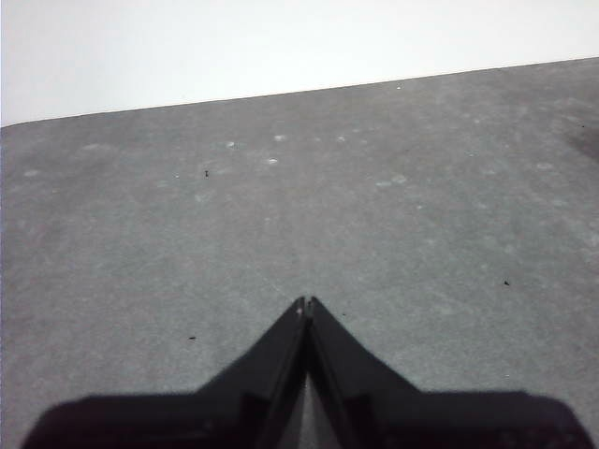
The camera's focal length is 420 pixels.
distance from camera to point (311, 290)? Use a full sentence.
The estimated depth of point (311, 290) from the camera is 12.2 inches.
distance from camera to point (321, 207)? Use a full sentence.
The camera sees point (321, 207) at a depth of 16.0 inches.
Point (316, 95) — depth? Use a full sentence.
Point (316, 95) has a depth from the camera of 27.9 inches.
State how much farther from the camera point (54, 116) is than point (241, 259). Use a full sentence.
The front-to-back separation from point (241, 259) back to point (54, 116) is 13.4 inches.
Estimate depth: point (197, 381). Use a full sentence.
Relative to the camera, point (197, 381) sits at a depth of 9.8 inches.
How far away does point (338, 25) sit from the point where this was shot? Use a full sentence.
The camera is separated from point (338, 25) by 27.3 inches.
